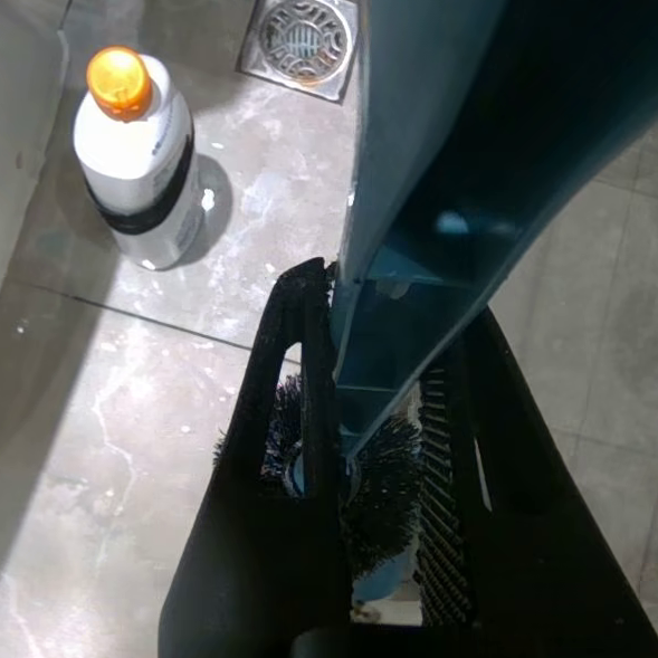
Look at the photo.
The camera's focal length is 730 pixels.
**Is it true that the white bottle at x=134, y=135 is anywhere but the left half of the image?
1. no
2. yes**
1

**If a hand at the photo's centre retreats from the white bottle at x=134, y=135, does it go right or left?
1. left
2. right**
2

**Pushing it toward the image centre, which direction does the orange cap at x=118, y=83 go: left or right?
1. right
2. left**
1

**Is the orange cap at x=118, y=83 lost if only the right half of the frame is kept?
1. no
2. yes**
2

